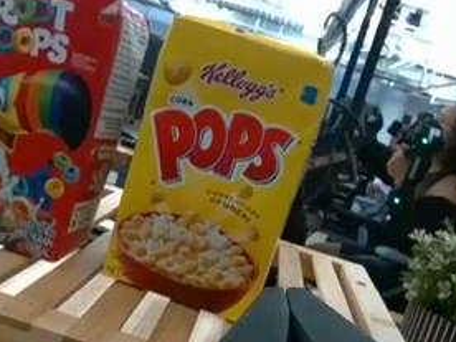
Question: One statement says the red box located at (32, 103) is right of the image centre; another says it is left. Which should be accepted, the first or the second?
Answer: the second

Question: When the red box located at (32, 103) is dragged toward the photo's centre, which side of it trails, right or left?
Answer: left

